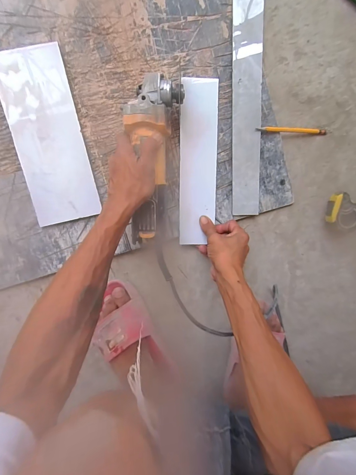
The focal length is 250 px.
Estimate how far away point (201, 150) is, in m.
0.452
